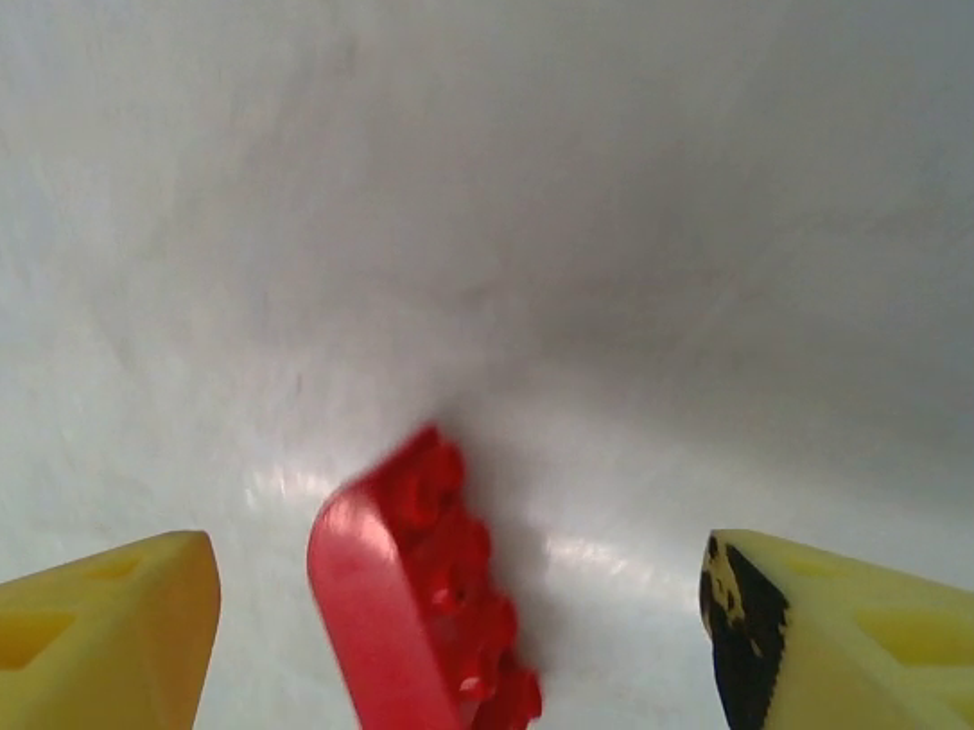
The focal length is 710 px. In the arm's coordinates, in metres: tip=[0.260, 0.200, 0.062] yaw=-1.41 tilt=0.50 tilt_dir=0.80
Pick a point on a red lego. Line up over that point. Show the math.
Red lego: at (422, 626)
Spot straight below the gripper: (532, 464)
Gap right in the picture ≈ -0.014 m
Gap up in the picture ≈ -0.022 m
Picture right, in the arm's axes = (cos(yaw), sin(yaw)) = (cos(-1.41), sin(-1.41)) = (0.160, -0.987)
Picture up, in the arm's axes = (-sin(yaw), cos(yaw)) = (0.987, 0.160)
Move = gap right × picture right + gap up × picture up = -0.014 × (0.160, -0.987) + (-0.022) × (0.987, 0.160) = (-0.024, 0.010) m
Target = tip + move = (0.260, 0.200) + (-0.024, 0.010) = (0.236, 0.210) m
Length of the move = √((-0.024)² + 0.010²) = 0.026 m
Lined up already (within 0.02 m)? 0.026 ≥ 0.02, so no
